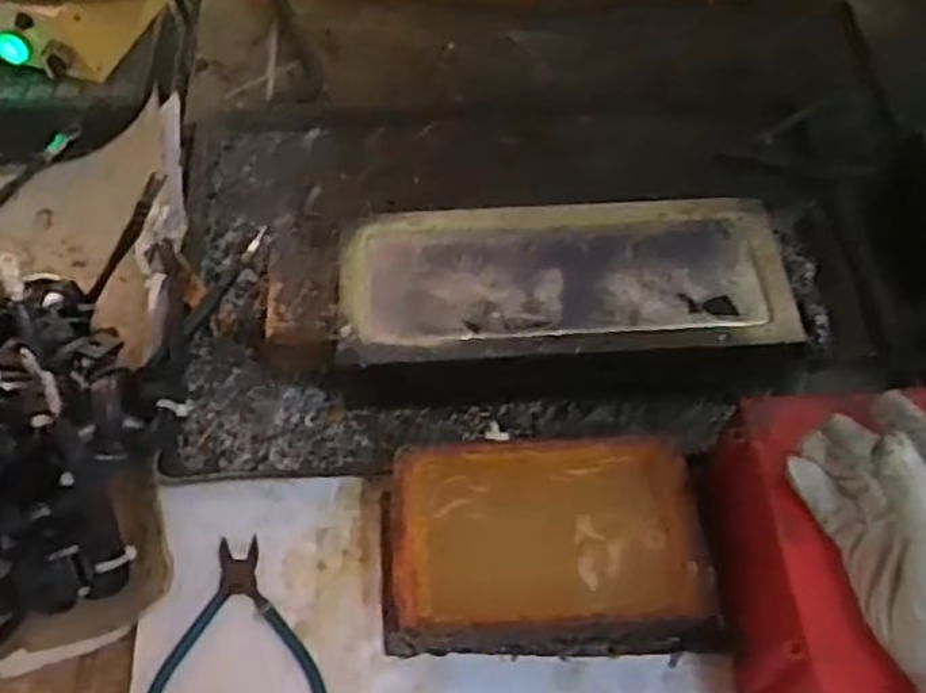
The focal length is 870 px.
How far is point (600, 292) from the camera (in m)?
0.659
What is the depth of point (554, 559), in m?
0.573
